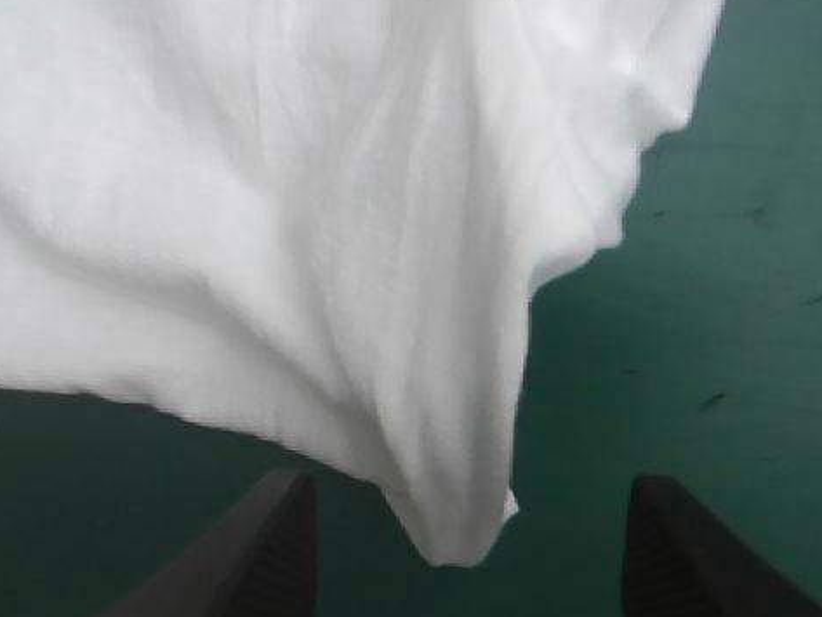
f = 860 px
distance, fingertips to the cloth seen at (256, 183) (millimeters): 86
